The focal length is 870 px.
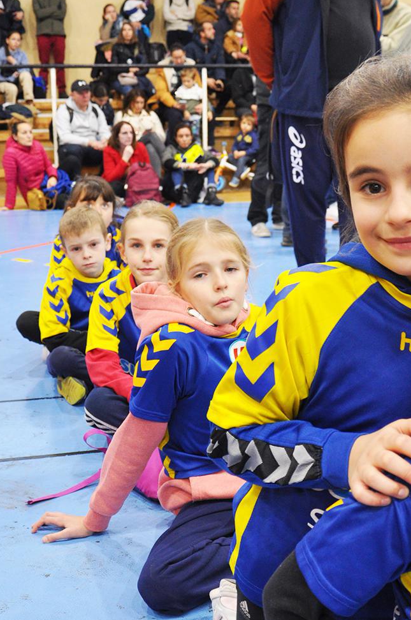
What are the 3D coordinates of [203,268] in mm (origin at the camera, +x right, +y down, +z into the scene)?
(-3, -86, 1844)

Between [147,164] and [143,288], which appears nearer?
[143,288]

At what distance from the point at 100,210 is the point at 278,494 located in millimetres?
2860

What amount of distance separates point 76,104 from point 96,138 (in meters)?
0.38

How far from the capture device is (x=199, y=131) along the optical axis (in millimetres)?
10145

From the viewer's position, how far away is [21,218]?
8.21m

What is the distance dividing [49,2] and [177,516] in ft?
37.5

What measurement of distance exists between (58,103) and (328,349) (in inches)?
365

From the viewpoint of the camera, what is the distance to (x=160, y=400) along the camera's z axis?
1764mm

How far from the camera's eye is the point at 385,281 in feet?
3.44

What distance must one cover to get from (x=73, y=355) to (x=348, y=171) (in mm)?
2217

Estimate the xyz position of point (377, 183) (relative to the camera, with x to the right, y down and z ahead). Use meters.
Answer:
(0.21, -0.15, 1.04)

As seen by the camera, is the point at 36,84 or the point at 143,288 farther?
the point at 36,84

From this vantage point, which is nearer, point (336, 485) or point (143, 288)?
point (336, 485)

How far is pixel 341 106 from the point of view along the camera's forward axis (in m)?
1.08

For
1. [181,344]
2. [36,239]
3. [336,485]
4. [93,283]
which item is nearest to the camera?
[336,485]

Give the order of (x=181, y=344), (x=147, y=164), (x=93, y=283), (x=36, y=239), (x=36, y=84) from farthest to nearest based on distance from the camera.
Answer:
(x=36, y=84) → (x=147, y=164) → (x=36, y=239) → (x=93, y=283) → (x=181, y=344)

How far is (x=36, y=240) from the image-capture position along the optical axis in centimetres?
683

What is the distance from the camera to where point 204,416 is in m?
1.82

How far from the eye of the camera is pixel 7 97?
1083 cm

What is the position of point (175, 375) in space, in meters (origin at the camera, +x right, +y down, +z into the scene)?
(-0.06, 0.13, 1.78)

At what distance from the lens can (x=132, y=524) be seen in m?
2.22

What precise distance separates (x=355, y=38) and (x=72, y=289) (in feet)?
4.80
